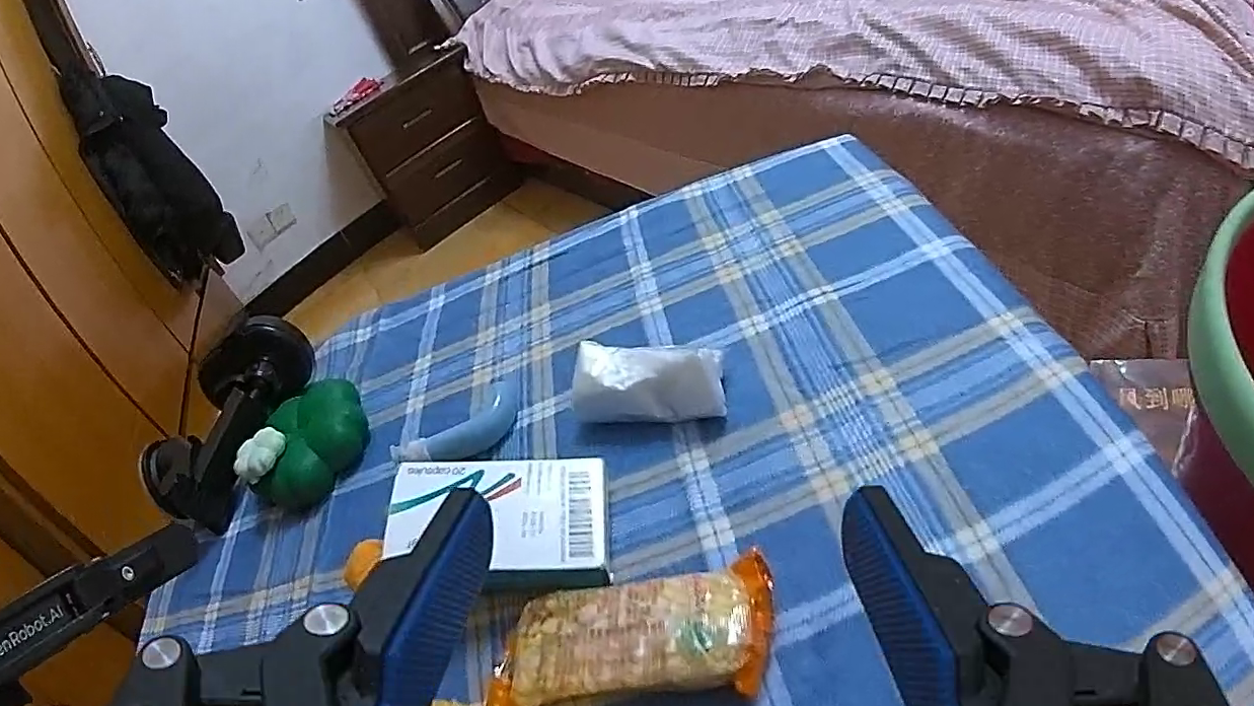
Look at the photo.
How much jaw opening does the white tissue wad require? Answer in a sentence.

The white tissue wad measures 3.4 cm across.

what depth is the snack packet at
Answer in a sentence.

The snack packet appears at a camera distance of 18.4 cm.

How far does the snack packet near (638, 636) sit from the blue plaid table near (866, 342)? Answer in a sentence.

The distance separating the blue plaid table and the snack packet is roughly 16.3 cm.

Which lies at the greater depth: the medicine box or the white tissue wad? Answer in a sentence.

Between the white tissue wad and the medicine box, the one that lies farther from the camera is the white tissue wad.

